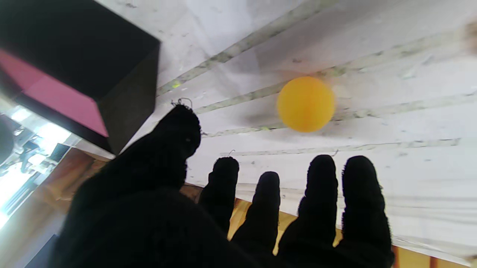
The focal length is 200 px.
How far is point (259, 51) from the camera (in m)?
0.149
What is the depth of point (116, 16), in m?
0.165
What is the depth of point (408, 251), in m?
0.383
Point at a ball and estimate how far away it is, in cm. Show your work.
Location: (305, 102)
Endpoints: (277, 104), (334, 104)
Size in the image = 334 - 277 = 57 px
True size ≈ 3.9 cm
Depth = focal length × true size / size in the image = 200 × 3.9 / 57 = 13.7 cm
